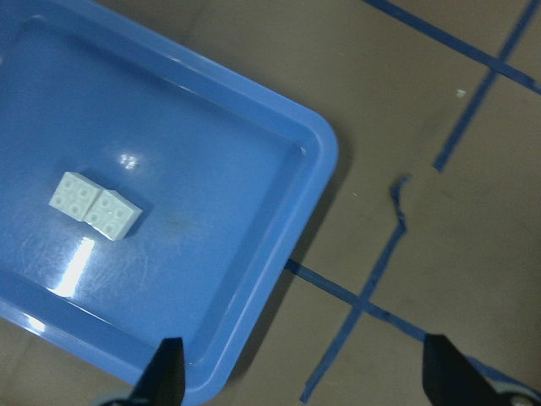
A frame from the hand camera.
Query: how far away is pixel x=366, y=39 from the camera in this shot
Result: Looks like 35.1 cm.
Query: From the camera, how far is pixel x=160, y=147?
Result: Looks like 35.8 cm.
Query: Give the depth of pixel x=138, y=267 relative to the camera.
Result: Maybe 36.0 cm.
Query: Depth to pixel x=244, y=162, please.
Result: Maybe 35.5 cm.
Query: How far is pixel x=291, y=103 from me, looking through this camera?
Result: About 32.4 cm from the camera.
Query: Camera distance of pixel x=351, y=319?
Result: That's 35.3 cm.
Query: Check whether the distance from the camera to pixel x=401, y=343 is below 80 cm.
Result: Yes
